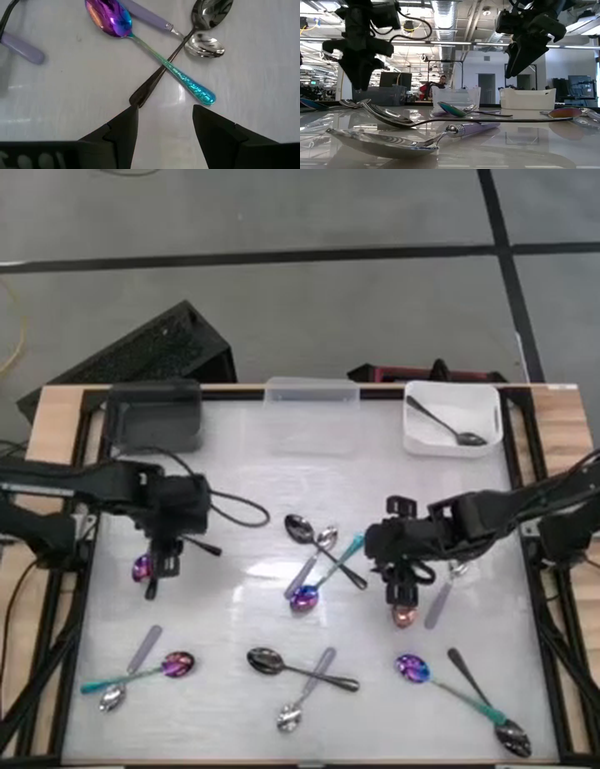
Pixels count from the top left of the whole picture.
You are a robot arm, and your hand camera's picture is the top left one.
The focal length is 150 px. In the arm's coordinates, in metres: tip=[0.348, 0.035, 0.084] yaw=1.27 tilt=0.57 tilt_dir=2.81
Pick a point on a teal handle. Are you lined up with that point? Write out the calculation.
Teal handle: pixel (156, 54)
Going straight down, the gripper lands at: (159, 114)
Offset right in the picture: about -0.004 m
Offset up in the picture: about 0.074 m
Picture right, in the arm's axes = (cos(yaw), sin(yaw)) = (cos(1.27), sin(1.27)) = (0.296, 0.955)
Picture up, in the arm's axes = (-sin(yaw), cos(yaw)) = (-0.955, 0.296)
Move = offset right * picture right + offset up * picture up = -0.004 * (0.296, 0.955) + 0.074 * (-0.955, 0.296) = (-0.072, 0.018) m
New position = tip + move = (0.348, 0.035) + (-0.072, 0.018) = (0.276, 0.053) m
Distance to move = sqrt((-0.072)^2 + 0.018^2) = 0.074 m
Lined up (within 0.02 m)? 0.074 >= 0.02, so no
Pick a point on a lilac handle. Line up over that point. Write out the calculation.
Lilac handle: pixel (150, 16)
Going straight down, the gripper lands at: (159, 114)
Offset right in the picture: about -0.011 m
Offset up in the picture: about 0.131 m
Picture right, in the arm's axes = (cos(yaw), sin(yaw)) = (cos(1.27), sin(1.27)) = (0.296, 0.955)
Picture up, in the arm's axes = (-sin(yaw), cos(yaw)) = (-0.955, 0.296)
Move = offset right * picture right + offset up * picture up = -0.011 * (0.296, 0.955) + 0.131 * (-0.955, 0.296) = (-0.128, 0.028) m
New position = tip + move = (0.348, 0.035) + (-0.128, 0.028) = (0.220, 0.063) m
Distance to move = sqrt((-0.128)^2 + 0.028^2) = 0.131 m
Lined up to begin with (within 0.02 m)? 0.131 >= 0.02, so no
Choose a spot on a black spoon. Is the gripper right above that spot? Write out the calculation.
Black spoon: pixel (188, 38)
Going straight down, the gripper lands at: (159, 114)
Offset right in the picture: about 0.038 m
Offset up in the picture: about 0.100 m
Picture right, in the arm's axes = (cos(yaw), sin(yaw)) = (cos(1.27), sin(1.27)) = (0.296, 0.955)
Picture up, in the arm's axes = (-sin(yaw), cos(yaw)) = (-0.955, 0.296)
Move = offset right * picture right + offset up * picture up = 0.038 * (0.296, 0.955) + 0.100 * (-0.955, 0.296) = (-0.084, 0.066) m
New position = tip + move = (0.348, 0.035) + (-0.084, 0.066) = (0.264, 0.101) m
Distance to move = sqrt((-0.084)^2 + 0.066^2) = 0.107 m
Lined up (within 0.02 m)? 0.107 >= 0.02, so no
